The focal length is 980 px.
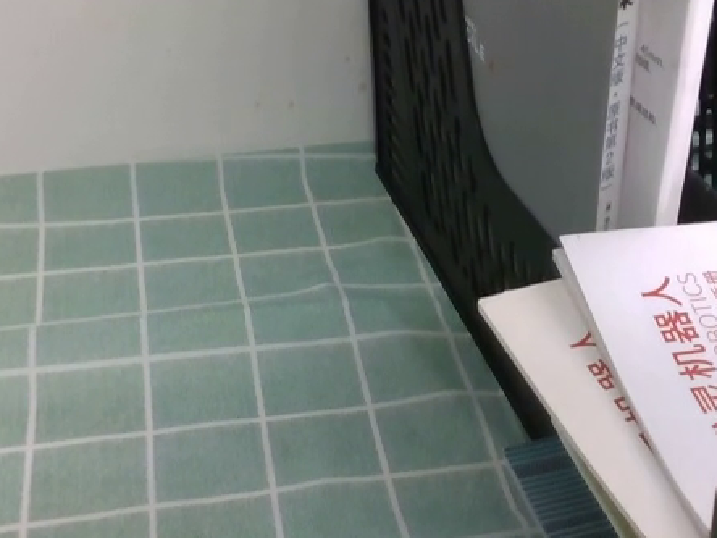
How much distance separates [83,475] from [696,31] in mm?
299

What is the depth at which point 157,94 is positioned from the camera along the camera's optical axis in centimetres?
58.7

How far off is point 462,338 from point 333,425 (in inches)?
3.53

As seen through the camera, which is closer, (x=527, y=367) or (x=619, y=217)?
(x=527, y=367)

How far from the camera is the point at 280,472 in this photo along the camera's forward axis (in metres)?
0.427

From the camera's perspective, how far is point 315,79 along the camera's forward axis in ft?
1.992

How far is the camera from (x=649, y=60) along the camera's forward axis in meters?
0.308

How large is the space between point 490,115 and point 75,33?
25.6 centimetres

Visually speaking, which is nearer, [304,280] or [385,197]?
[304,280]

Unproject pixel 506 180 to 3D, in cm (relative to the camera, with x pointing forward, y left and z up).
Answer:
(42.3, -6.4, 3.8)

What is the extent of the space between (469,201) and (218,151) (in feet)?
0.684

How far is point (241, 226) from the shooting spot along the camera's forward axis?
57.3 centimetres

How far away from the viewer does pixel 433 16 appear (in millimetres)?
453

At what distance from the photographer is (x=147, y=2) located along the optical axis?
0.553 m

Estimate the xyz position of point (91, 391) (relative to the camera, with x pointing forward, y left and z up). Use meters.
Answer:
(0.461, 0.122, -0.057)

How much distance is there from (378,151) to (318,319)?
0.151 m

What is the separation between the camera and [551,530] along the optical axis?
334 millimetres

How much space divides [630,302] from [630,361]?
0.024 m

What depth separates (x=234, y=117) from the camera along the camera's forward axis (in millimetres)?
609

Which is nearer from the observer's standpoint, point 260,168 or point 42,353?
point 42,353

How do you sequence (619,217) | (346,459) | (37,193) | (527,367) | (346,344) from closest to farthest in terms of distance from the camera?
(527,367) → (619,217) → (346,459) → (346,344) → (37,193)

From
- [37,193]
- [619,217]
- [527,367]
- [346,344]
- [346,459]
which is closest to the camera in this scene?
[527,367]

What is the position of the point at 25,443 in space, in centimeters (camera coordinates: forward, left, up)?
(43.6, 14.4, -7.6)
